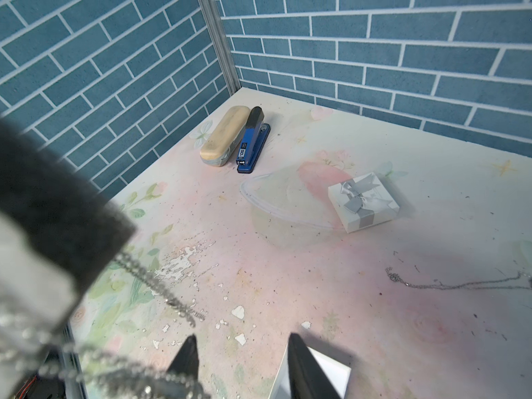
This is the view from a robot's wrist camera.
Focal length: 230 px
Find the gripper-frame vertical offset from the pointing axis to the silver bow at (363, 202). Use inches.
down 2.3 inches
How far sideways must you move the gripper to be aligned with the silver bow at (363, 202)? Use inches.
right 7.6 inches
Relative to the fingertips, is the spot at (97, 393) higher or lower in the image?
lower
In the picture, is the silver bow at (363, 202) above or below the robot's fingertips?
above
